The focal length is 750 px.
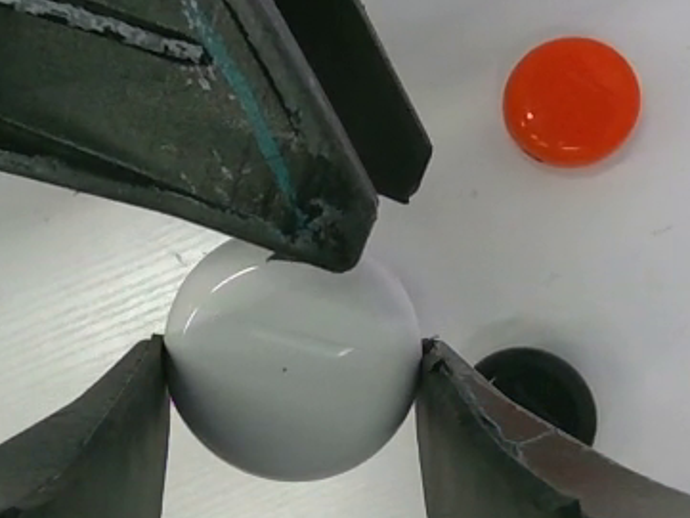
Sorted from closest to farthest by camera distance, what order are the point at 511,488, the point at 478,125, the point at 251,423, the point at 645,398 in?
the point at 511,488 → the point at 251,423 → the point at 645,398 → the point at 478,125

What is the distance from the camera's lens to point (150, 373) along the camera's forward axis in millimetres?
124

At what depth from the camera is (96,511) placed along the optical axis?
83 millimetres

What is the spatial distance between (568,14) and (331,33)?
7.37 inches

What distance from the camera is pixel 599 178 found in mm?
290

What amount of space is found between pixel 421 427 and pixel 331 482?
16.0cm

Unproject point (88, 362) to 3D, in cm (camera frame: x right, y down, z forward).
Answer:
(-10.6, 4.3, 30.2)

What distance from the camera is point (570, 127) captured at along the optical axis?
0.277 metres

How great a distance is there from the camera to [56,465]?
0.083 metres

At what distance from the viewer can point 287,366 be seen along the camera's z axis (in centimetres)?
13.2

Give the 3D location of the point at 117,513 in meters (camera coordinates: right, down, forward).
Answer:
(-0.029, 0.032, 0.093)

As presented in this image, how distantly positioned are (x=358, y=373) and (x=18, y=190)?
0.241 metres

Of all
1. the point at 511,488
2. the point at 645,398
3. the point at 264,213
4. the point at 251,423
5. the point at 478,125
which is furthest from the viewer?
the point at 478,125

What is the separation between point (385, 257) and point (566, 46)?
0.340 ft

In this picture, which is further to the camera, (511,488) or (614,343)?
(614,343)

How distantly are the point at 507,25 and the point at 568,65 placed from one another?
0.037m

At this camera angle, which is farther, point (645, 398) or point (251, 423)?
point (645, 398)

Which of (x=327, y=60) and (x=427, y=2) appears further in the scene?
(x=427, y=2)

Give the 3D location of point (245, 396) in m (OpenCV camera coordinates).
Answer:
(-0.018, 0.025, 0.133)

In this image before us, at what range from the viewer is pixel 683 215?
0.934 ft

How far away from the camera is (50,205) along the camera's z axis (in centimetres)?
31.5

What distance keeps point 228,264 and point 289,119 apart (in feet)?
0.128

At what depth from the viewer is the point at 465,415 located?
10.3cm
